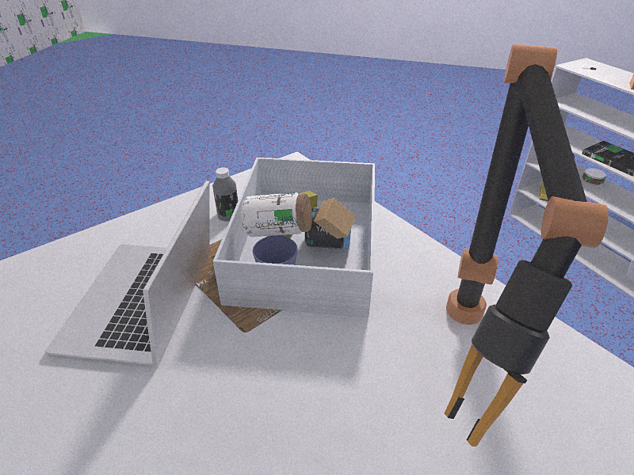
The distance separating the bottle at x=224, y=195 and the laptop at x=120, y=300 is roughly 0.34 m.
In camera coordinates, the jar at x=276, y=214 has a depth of 0.93 m.
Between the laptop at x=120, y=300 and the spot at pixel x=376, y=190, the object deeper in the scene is the spot at pixel x=376, y=190.
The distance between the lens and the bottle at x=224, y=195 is 1.13 m.
